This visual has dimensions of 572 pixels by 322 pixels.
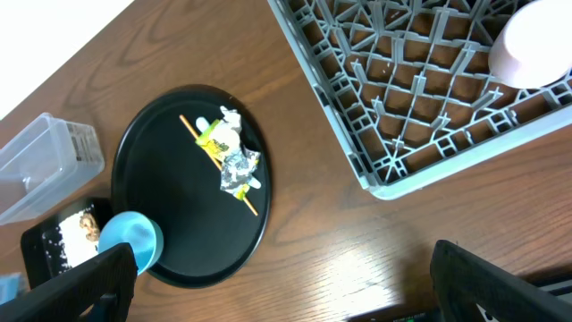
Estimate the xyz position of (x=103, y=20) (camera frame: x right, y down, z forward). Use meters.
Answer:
(-0.399, -0.308, 0.636)

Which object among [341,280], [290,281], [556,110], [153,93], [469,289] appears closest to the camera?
[469,289]

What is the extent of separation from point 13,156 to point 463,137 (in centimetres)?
89.7

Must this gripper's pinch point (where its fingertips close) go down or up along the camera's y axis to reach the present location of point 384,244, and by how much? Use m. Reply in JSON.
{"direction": "down", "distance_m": 0.089}

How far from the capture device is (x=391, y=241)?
1.368ft

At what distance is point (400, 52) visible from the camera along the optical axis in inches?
15.63

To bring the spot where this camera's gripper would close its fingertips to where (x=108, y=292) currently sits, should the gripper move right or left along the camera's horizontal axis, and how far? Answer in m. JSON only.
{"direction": "left", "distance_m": 0.049}

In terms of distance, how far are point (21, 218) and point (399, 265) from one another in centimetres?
81.4

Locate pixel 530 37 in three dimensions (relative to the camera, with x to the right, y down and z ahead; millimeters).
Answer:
(223, -110, 259)

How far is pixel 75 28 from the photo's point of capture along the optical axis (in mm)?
634

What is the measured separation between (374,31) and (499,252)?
33.9cm

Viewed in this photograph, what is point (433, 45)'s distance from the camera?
38.6 centimetres

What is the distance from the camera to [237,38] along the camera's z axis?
20.40 inches

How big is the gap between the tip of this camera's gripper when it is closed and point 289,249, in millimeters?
396

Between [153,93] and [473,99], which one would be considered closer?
[473,99]

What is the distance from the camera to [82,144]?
59.5 centimetres

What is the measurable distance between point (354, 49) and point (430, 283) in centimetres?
34.8

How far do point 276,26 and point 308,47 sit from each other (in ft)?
0.30

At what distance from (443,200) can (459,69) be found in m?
0.17

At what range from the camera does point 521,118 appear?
0.35 metres

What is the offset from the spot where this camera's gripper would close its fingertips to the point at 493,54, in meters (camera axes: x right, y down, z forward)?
(0.232, -0.151, 0.221)

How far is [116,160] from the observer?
59.3cm

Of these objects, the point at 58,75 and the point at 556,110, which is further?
the point at 58,75

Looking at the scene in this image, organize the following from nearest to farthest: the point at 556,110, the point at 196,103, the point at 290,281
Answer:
the point at 556,110 < the point at 290,281 < the point at 196,103

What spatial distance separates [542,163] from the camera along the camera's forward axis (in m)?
0.35

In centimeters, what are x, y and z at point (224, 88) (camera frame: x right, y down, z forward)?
(-10.6, -12.9, 52.5)

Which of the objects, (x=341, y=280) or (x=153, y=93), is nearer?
(x=341, y=280)
